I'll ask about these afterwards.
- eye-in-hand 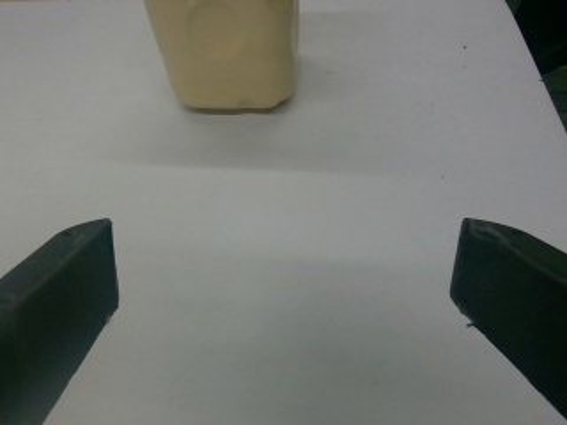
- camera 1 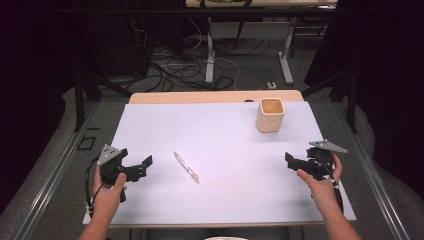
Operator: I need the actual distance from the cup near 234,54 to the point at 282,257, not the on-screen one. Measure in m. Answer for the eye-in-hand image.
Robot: approx. 0.119m
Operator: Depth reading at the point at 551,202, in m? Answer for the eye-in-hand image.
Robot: approx. 0.209m
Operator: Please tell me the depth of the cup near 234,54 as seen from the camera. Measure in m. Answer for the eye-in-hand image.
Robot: approx. 0.218m
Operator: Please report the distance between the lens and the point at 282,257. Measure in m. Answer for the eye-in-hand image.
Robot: approx. 0.195m
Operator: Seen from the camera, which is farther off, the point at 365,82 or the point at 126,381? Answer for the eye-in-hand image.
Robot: the point at 365,82
